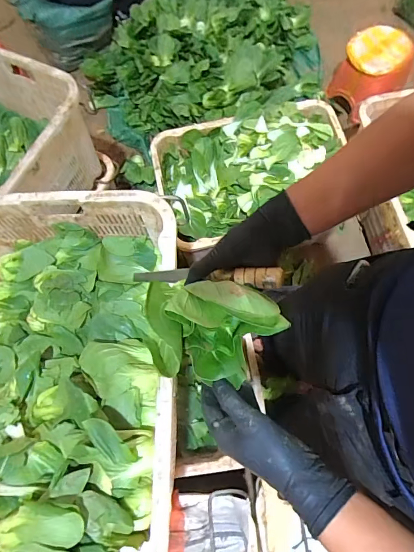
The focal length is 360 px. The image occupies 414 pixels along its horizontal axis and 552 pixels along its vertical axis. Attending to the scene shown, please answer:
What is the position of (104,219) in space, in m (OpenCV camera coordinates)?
(-0.219, -0.121, 0.773)

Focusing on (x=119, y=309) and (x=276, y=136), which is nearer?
(x=119, y=309)

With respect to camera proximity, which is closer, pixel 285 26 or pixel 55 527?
pixel 55 527

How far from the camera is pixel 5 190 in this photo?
951 millimetres

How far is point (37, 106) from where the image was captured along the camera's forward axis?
50.82 inches

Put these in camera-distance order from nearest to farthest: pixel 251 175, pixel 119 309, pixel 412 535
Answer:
pixel 412 535, pixel 119 309, pixel 251 175

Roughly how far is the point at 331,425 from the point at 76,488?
0.417 m

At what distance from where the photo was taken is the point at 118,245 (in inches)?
31.85

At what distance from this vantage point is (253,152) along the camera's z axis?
4.142 ft

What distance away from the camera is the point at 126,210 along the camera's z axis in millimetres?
719

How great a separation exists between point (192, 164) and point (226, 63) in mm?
668

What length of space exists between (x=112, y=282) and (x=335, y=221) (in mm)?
539

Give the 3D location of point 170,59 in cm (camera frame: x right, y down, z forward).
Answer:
(-17.2, -101.8, 169.4)

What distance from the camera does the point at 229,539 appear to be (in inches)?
33.57

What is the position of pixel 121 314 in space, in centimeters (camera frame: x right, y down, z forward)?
(-18.0, 8.2, 76.1)

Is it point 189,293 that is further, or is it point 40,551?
point 40,551

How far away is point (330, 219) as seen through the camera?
0.378 meters

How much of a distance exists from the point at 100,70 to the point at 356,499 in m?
2.487

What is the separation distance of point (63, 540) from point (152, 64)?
6.010ft

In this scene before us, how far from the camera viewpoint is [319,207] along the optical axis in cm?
37.1

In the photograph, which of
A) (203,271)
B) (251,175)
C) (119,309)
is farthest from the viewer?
(251,175)

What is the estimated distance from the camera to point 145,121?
1.882 meters

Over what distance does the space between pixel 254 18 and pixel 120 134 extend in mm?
955
